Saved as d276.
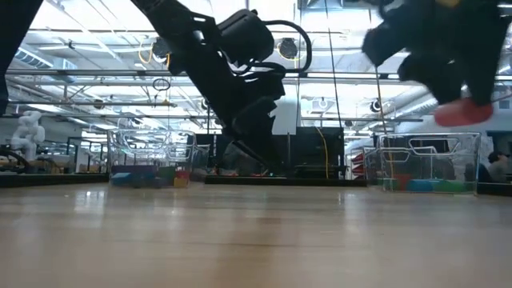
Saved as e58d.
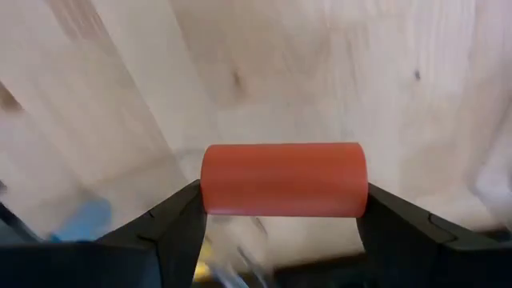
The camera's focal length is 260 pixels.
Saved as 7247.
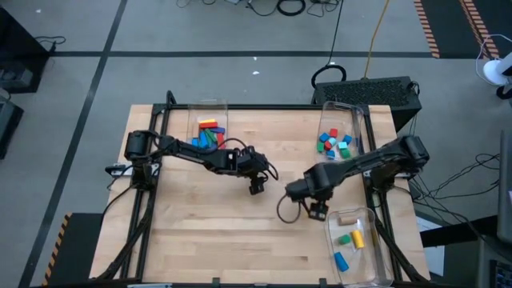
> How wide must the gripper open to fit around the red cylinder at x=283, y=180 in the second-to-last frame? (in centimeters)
2.6 centimetres
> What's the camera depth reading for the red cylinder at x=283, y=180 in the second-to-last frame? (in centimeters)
8.8 centimetres
